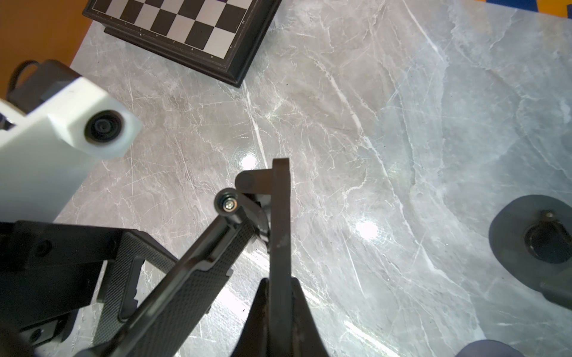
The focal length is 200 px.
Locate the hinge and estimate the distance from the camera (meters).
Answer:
(229, 203), 0.093 meters

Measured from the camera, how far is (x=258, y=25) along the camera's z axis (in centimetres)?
28.5

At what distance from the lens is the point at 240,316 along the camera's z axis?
0.825ft

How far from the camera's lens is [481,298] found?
0.660ft

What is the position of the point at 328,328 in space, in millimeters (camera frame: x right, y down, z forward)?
(56, 164, 228)

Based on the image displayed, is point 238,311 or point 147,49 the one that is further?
point 147,49

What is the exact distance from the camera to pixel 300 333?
0.063 m

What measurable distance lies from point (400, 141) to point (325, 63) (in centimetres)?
13.7

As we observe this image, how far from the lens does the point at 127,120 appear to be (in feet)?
0.307

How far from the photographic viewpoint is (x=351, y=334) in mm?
222

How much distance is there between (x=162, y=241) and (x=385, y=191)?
1.011 ft

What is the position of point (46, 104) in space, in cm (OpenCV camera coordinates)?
(-9.5, -2.7, 8.2)

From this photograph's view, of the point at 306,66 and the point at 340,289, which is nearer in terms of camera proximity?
the point at 340,289

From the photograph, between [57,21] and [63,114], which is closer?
[63,114]

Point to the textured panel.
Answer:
(192, 278)

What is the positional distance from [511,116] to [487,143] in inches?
1.44

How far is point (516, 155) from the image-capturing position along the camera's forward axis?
212 millimetres

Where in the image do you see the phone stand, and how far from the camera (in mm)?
(280, 216), 80 mm

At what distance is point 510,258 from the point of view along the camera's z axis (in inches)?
7.87

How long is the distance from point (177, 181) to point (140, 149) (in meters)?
0.089
